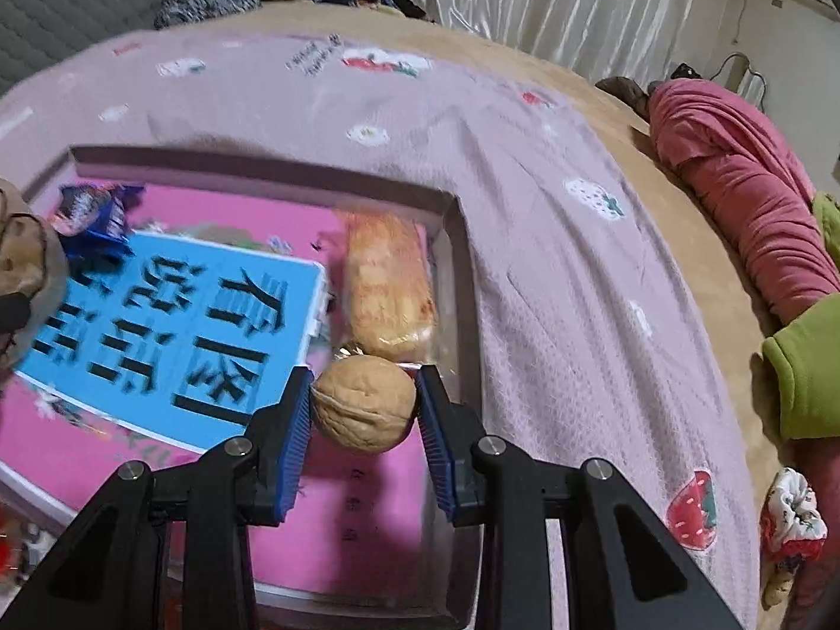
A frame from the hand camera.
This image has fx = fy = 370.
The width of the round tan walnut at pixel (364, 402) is 3 centimeters.
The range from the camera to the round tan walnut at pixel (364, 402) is 10 centimeters.
